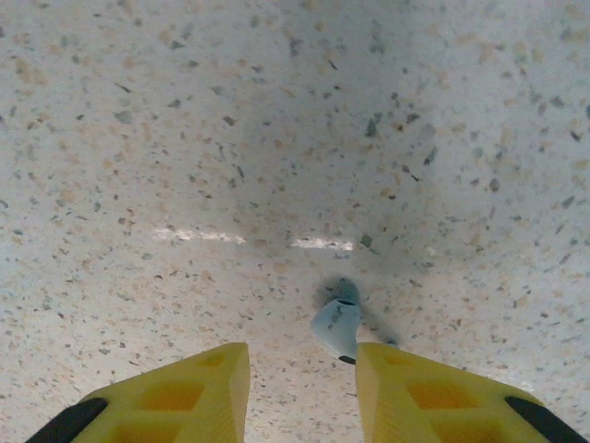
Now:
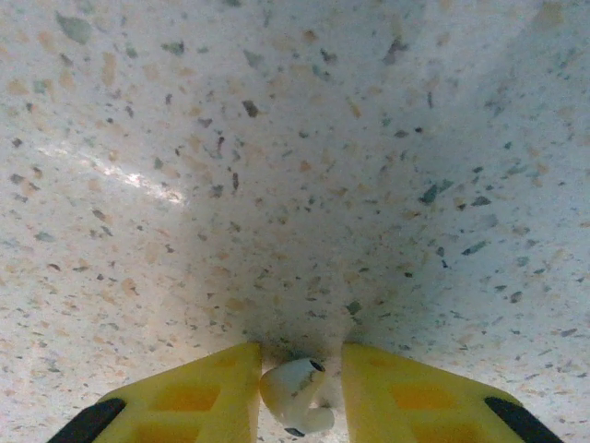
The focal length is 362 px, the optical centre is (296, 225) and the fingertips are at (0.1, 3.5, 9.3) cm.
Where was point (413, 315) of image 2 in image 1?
[416, 231]
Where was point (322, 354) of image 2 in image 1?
[364, 292]
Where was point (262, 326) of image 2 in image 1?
[307, 280]
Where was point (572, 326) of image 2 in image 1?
[567, 194]
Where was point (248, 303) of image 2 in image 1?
[288, 263]
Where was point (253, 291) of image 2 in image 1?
[288, 251]
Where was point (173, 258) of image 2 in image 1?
[226, 244]
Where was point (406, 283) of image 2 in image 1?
[395, 205]
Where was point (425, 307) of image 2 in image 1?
[422, 221]
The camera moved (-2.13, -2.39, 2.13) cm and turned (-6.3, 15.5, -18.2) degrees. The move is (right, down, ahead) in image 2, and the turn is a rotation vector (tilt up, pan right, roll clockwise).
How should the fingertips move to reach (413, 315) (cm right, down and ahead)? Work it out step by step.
In image 1: (416, 231)
Lens distortion: small
Corrected for the turn = (416, 231) rotated by (6.3, -15.5, 18.2) degrees = (314, 213)
Disparity in y = 213 − 315 = -102 px
Pixels from centre = 213 − 225 = -12 px
Depth = (focal length × move down − pixels from centre × move ahead) / disparity = (362 × (-2.39) − (-12) × 2.13) / (-102) = (-865.18 − (-25.56)) / (-102) = -839.62 / (-102) = 8.2 cm
Right of the camera = (x − centre x) × depth / focal length = (413 − 296) × 8.2 / 362 = 2.7 cm
Down from the camera = (y − centre y) × depth / focal length = (315 − 225) × 8.2 / 362 = 2.0 cm
Offset = (right, down, depth) − fingertips = (2.7, 2.0, 8.2) − (0.1, 3.5, 9.3) = (2.6, -1.5, -1.1) cm
If I closed now, would that point be between the fingertips? maybe
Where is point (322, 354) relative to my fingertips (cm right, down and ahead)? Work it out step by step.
In image 1: (364, 292)
Lens distortion: small
Corrected for the turn = (364, 292) rotated by (6.3, -15.5, 18.2) degrees = (249, 254)
Disparity in y = 254 − 354 = -100 px
Pixels from centre = 254 − 225 = 29 px
Depth = (focal length × move down − pixels from centre × move ahead) / disparity = (362 × (-2.39) − 29 × 2.13) / (-100) = (-865.18 − 61.77) / (-100) = -926.95 / (-100) = 9.3 cm
Right of the camera = (x − centre x) × depth / focal length = (322 − 296) × 9.3 / 362 = 0.7 cm
Down from the camera = (y − centre y) × depth / focal length = (354 − 225) × 9.3 / 362 = 3.3 cm
Offset = (right, down, depth) − fingertips = (0.7, 3.3, 9.3) − (0.1, 3.5, 9.3) = (0.6, -0.2, 0.0) cm
If I closed now, would that point be between the fingertips? yes
